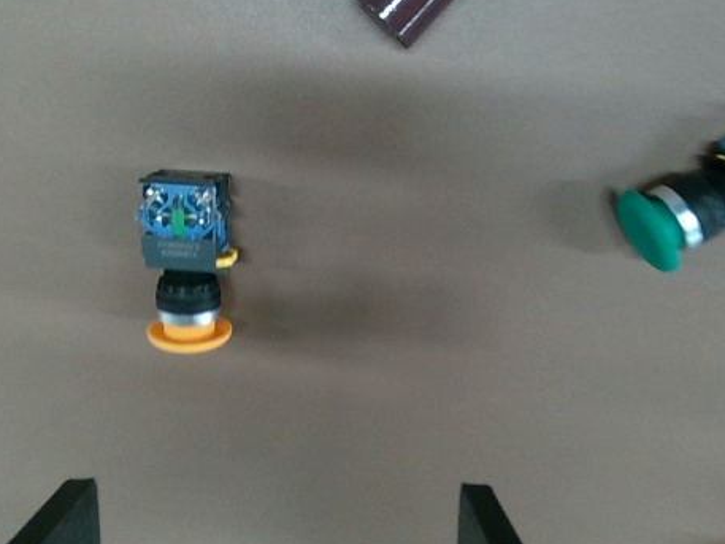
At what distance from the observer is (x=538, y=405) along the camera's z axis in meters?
0.32

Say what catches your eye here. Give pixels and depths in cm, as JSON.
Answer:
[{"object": "green-capped button", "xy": [678, 214], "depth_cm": 25.4}]

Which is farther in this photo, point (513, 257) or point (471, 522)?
point (513, 257)

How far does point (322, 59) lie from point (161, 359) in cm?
16.9

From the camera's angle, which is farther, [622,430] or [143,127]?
[622,430]

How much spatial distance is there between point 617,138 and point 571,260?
0.188 feet

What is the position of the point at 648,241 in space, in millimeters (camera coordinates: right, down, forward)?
(120, -13, 266)

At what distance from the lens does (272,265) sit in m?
0.29

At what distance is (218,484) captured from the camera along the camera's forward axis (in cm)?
34.0

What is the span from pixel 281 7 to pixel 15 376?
0.768ft

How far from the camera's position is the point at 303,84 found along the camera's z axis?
0.26m

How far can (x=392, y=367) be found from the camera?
12.25 inches

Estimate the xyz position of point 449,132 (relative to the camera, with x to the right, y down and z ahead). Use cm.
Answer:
(3.7, -6.0, 26.8)

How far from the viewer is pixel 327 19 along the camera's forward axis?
0.825 feet

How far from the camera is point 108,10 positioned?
24.9 cm

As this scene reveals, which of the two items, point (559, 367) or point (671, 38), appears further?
point (559, 367)

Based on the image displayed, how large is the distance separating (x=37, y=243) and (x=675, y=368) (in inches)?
12.52

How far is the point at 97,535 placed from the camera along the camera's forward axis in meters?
0.15
